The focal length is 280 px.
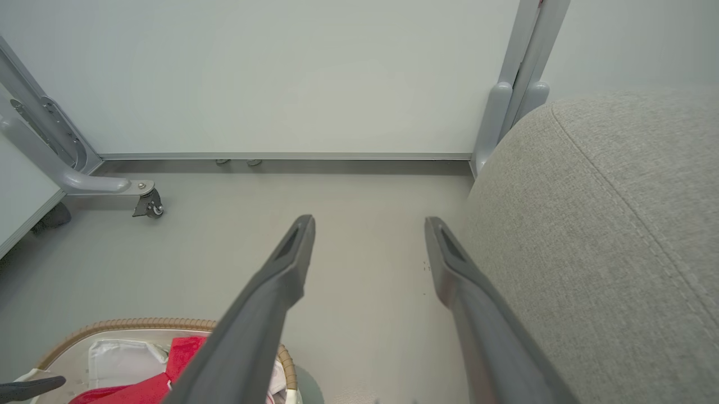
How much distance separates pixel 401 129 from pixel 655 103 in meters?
0.409

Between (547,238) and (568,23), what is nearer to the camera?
(547,238)

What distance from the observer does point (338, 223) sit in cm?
59.6

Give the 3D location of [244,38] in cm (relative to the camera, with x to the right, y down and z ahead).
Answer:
(-20.1, -28.5, 48.0)

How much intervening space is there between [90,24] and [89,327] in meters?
0.526

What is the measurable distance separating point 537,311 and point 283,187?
1.933 ft

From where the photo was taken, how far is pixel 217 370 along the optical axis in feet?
0.184

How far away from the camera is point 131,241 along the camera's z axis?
590 mm

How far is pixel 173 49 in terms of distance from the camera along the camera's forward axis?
49.8 cm

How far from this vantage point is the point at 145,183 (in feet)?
1.987

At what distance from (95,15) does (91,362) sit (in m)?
0.562

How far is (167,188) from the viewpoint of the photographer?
0.705 m

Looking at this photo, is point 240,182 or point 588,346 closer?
point 588,346

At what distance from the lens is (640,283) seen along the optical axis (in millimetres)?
145

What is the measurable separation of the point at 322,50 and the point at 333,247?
36.6 cm

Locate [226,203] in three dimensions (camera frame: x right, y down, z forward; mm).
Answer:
(-314, 8, 655)

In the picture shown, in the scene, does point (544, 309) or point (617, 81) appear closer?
point (544, 309)

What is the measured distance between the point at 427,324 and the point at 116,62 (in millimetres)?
752

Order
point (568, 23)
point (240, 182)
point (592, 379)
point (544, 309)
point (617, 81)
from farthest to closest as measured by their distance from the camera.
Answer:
point (240, 182), point (617, 81), point (568, 23), point (544, 309), point (592, 379)

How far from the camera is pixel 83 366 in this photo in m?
0.307

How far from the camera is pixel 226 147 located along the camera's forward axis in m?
0.651

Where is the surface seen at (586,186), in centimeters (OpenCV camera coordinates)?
(16.3, -1.0, 19.4)

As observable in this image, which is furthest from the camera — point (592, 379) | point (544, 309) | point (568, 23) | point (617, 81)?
point (617, 81)
